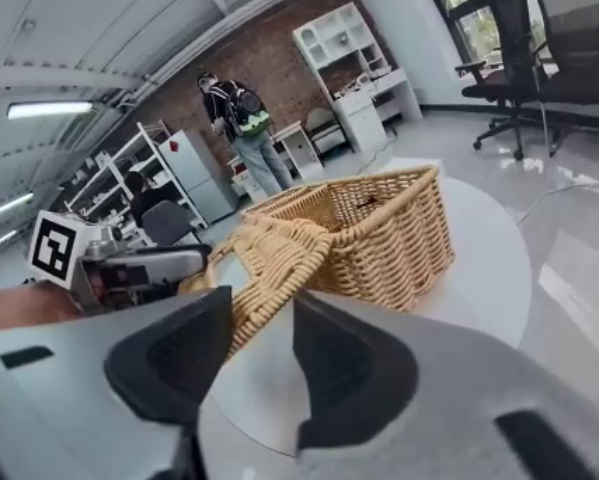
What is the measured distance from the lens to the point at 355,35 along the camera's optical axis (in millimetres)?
2124

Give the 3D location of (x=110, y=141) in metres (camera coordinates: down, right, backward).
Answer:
(-1.813, -3.768, -2.877)

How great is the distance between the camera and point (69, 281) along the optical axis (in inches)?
5.00

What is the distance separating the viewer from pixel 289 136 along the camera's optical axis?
9.361 ft

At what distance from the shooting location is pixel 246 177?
2.82 metres

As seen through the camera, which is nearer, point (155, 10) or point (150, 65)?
point (155, 10)

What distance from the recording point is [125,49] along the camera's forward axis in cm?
145.2

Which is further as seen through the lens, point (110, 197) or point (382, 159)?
point (110, 197)

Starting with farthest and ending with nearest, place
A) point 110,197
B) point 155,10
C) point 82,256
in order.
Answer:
1. point 110,197
2. point 155,10
3. point 82,256

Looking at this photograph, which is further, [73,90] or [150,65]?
[150,65]

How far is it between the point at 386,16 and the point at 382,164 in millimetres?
2203

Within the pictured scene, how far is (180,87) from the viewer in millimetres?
2517

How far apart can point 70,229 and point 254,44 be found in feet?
11.85

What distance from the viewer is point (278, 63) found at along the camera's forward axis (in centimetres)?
246.6

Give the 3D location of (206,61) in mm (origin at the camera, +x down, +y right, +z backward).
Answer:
(-2752, -1375, -2327)

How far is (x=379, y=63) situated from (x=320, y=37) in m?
0.95

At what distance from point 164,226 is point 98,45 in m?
2.38

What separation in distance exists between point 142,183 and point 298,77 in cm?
265.6

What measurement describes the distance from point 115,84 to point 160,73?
0.73 m

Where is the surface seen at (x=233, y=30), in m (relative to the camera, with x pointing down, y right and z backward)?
(-3.086, -0.871, -2.074)

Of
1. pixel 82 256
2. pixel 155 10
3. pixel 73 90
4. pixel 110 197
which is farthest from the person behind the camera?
pixel 110 197

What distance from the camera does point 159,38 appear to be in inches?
66.14

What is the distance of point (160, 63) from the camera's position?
2.29m
